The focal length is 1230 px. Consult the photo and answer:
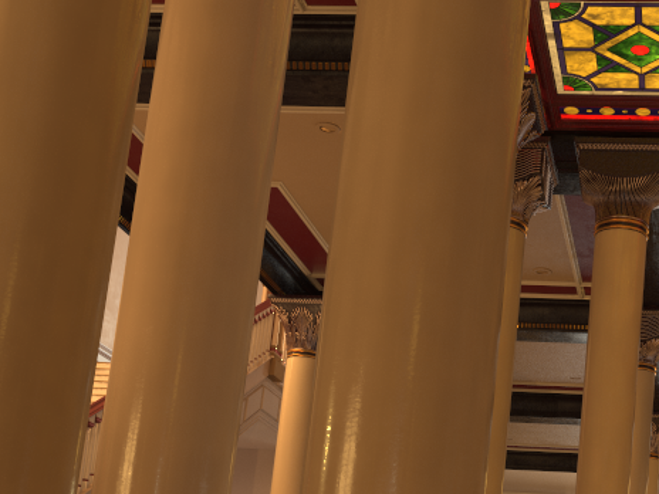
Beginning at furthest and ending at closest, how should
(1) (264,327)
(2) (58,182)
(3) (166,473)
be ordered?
(1) (264,327) > (3) (166,473) > (2) (58,182)

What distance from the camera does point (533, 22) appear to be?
7.55 meters

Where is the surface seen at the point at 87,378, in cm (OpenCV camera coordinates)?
(-48, 27, 262)

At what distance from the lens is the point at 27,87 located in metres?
2.67

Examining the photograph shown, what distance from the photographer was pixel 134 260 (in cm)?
346

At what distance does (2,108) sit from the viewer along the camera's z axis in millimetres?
2658

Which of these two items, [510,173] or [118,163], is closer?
[510,173]

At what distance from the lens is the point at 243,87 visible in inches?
141

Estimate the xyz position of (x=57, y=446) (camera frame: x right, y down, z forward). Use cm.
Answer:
(-52, 39, 251)

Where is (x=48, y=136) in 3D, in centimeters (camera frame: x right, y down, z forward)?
(-54, -20, 265)

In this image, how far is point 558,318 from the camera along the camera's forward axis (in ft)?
40.4

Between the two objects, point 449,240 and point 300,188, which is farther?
point 300,188

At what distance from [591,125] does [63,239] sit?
6.54m

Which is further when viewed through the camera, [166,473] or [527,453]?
[527,453]

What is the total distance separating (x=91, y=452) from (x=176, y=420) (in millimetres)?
9482

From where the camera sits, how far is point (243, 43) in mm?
3627

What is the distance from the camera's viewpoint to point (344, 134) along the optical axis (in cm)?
255

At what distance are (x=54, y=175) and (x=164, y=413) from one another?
84 centimetres

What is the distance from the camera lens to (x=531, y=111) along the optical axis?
25.7 feet

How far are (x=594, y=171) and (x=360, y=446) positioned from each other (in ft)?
20.6

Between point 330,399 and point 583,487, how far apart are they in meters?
5.70

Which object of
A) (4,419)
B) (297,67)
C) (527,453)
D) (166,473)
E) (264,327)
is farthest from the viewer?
(527,453)

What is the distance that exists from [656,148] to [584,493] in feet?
7.62
